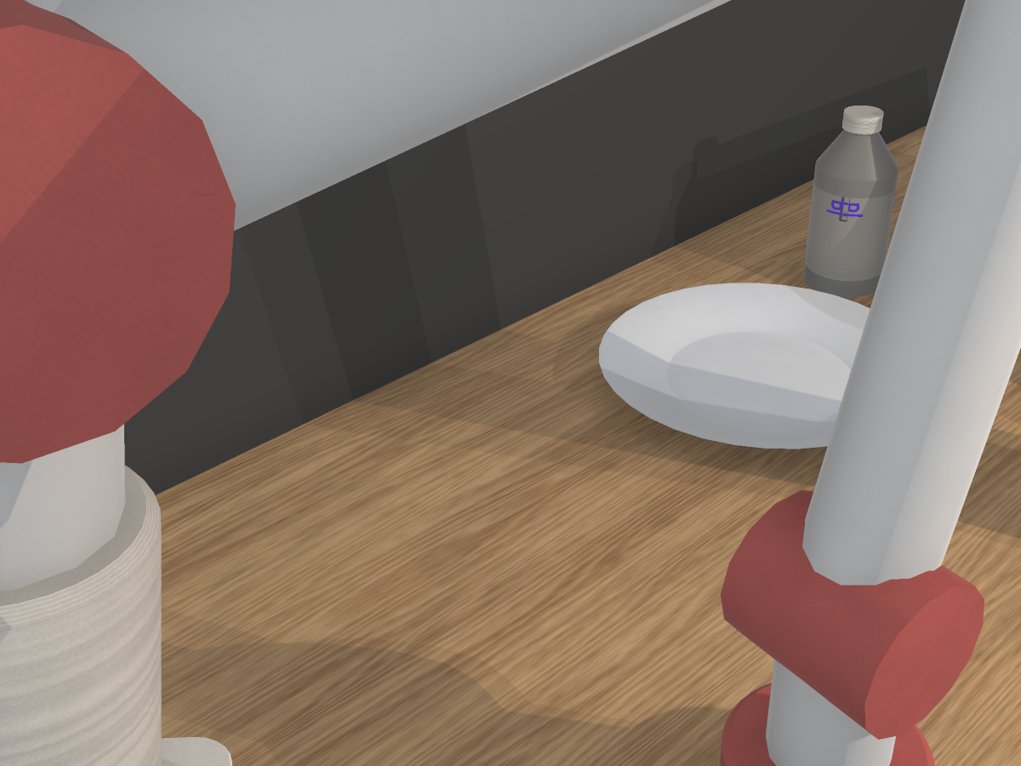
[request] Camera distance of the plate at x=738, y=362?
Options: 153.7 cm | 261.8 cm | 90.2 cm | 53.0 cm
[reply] 90.2 cm
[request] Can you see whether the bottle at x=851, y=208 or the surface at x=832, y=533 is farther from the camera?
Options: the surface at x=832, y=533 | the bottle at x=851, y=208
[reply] the bottle at x=851, y=208
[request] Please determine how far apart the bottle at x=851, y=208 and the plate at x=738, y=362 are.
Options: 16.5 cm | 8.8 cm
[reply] 16.5 cm
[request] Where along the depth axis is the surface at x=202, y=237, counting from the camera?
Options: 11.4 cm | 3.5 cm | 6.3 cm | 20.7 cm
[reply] 20.7 cm
